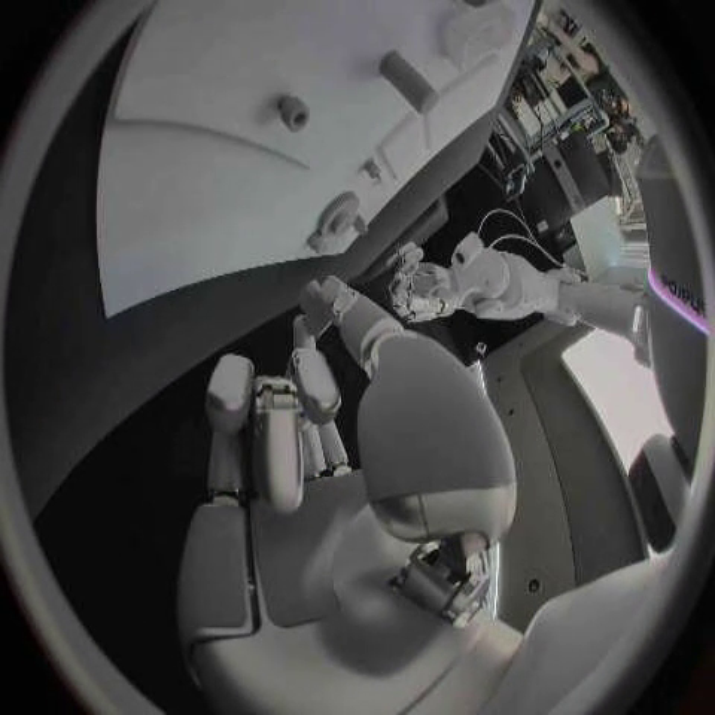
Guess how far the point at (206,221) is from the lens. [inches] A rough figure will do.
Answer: 4 inches
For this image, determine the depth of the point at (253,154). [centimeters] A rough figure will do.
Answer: 9 centimeters
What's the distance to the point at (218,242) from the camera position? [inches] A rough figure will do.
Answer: 5 inches
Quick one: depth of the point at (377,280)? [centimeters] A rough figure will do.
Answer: 161 centimeters
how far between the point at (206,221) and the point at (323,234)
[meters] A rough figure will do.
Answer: 0.16 meters
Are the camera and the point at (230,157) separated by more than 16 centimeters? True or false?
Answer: False
